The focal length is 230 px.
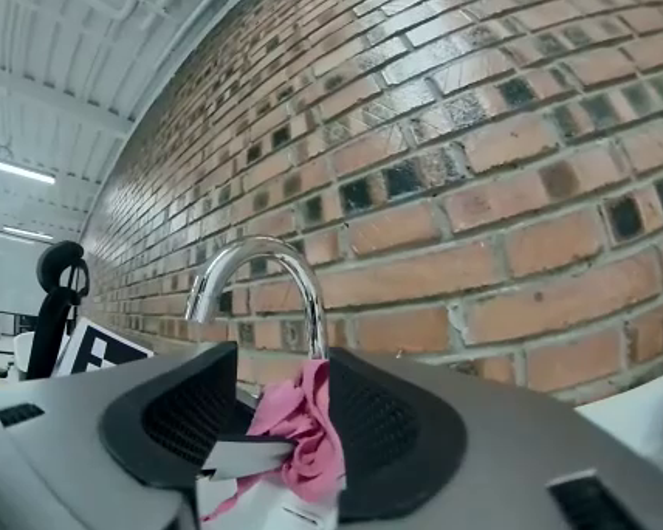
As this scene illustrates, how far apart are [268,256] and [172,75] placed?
5.564 feet

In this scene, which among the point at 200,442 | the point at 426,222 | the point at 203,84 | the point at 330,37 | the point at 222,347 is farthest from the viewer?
the point at 203,84

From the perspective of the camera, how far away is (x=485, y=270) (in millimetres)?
242

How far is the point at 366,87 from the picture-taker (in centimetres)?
32.3

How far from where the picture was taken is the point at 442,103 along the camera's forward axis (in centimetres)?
26.8

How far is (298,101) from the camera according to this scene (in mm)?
393

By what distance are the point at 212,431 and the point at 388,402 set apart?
6.6 cm

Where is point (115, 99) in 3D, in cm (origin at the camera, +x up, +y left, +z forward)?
(146.8, 192.0, 122.5)

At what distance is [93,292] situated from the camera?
4.131ft

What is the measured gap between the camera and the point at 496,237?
0.238 m

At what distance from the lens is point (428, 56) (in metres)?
0.274

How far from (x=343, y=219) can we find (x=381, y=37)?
35.2 cm

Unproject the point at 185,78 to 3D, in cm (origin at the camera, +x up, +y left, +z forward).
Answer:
(94.2, 71.4, 80.3)

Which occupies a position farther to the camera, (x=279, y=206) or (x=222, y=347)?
(x=279, y=206)

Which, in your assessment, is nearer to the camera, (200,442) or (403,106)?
(200,442)

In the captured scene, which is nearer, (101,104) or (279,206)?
(279,206)

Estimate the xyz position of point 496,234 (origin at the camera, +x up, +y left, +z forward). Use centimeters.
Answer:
(2.8, -18.2, 23.8)

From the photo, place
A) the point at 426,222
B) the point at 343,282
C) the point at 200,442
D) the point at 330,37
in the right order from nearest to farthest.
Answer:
the point at 200,442 < the point at 426,222 < the point at 343,282 < the point at 330,37

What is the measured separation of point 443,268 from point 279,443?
23.6cm

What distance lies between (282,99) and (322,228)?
0.318m

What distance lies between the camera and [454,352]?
0.820 ft

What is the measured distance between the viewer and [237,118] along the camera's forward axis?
1.616 ft

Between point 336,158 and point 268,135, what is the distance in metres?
0.189
